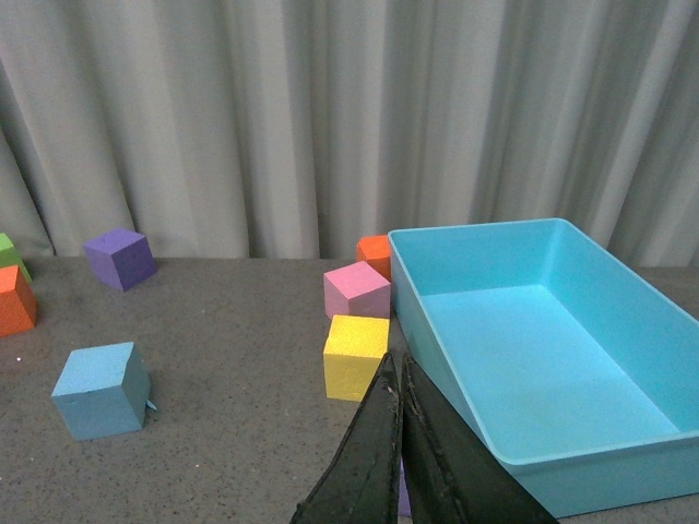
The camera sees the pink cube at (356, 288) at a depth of 19.6 in.
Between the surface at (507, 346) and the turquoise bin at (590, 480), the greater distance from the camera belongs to the surface at (507, 346).
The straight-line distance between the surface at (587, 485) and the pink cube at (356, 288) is 11.1 in.
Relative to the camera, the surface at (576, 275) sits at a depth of 21.3 in.
